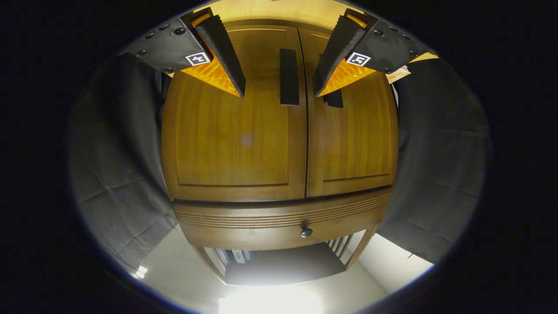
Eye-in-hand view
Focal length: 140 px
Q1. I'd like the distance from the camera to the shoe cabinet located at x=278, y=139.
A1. 23 centimeters

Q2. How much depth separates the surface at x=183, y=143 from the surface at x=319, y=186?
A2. 4 centimeters

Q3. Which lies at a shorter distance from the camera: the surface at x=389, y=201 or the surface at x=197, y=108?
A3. the surface at x=197, y=108

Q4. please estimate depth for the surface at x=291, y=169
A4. 24 centimeters

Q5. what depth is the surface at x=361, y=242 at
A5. 37 centimeters

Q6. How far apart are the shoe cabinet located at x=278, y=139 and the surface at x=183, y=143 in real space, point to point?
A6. 17 centimeters

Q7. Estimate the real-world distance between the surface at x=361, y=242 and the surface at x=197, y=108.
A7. 69 centimeters

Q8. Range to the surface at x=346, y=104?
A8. 25 centimeters

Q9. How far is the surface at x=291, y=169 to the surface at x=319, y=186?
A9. 7 centimeters

